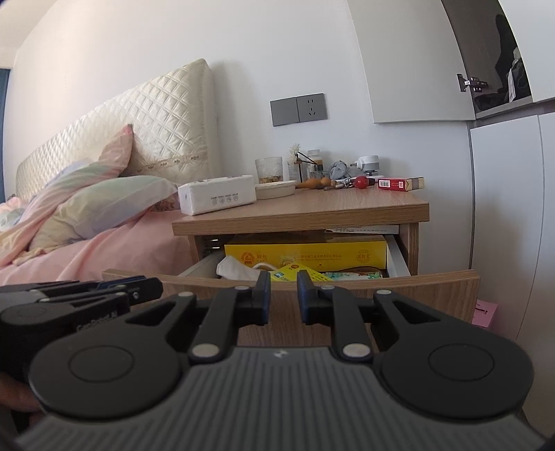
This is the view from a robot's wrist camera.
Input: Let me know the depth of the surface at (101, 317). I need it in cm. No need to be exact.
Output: Roughly 11 centimetres
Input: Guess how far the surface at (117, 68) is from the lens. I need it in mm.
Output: Roughly 864 millimetres
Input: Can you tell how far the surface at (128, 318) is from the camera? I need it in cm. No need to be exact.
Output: Roughly 7 centimetres
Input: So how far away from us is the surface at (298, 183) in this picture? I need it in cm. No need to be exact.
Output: Roughly 75 centimetres
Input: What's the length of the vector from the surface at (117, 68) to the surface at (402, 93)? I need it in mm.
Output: Roughly 1177 millimetres
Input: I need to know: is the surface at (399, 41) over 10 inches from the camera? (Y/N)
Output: Y
